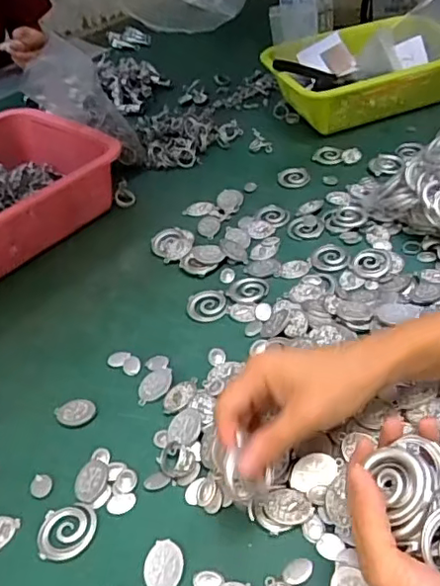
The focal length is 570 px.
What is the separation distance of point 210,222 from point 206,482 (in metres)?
0.330

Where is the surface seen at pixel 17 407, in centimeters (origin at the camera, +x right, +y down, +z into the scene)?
(-16.6, 9.6, 50.5)

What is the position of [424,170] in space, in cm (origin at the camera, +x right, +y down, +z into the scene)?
(20.3, -12.1, 54.9)

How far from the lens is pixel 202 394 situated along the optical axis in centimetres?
46.9

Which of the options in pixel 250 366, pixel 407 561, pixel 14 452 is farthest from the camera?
pixel 14 452

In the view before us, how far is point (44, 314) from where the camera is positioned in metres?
0.597

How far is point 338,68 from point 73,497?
2.262ft

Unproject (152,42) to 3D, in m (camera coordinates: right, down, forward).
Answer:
(-0.126, -0.490, 1.160)

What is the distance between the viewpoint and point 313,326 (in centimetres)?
48.8

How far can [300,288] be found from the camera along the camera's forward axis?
0.546 meters

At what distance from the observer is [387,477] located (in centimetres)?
30.9

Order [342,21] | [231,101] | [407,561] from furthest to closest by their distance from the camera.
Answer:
[342,21]
[231,101]
[407,561]

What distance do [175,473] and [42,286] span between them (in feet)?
0.956

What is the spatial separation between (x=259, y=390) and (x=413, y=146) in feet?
1.574

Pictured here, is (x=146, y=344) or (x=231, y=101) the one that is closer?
(x=146, y=344)

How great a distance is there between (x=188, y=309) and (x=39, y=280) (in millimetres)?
181

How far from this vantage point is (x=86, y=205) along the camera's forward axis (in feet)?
2.252

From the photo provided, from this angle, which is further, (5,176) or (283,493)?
(5,176)

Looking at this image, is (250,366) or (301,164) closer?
(250,366)

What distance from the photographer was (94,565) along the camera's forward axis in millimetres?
386

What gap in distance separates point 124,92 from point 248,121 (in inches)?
9.73

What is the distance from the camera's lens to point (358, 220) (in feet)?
1.992

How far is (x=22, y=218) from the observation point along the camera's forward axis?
625 millimetres
